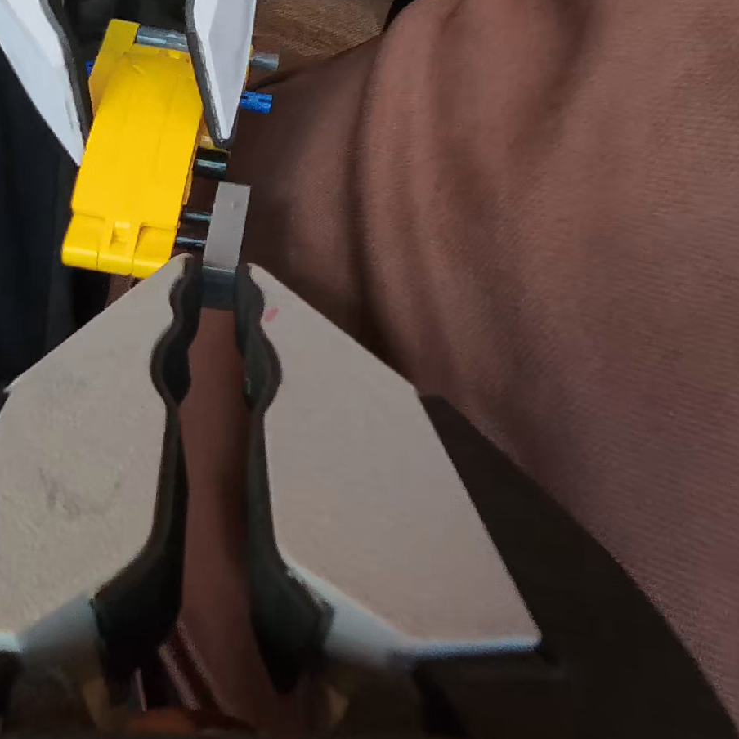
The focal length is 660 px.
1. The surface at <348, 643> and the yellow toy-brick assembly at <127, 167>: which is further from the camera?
The yellow toy-brick assembly at <127, 167> is further.
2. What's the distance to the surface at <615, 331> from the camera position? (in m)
The depth is 0.139 m.
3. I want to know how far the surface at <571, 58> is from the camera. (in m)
0.163 m.
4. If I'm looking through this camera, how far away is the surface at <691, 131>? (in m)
Close to 0.143 m.
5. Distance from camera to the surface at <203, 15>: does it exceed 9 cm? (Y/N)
Y
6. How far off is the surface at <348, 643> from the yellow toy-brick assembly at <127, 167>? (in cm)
My estimate is 11.1 cm.
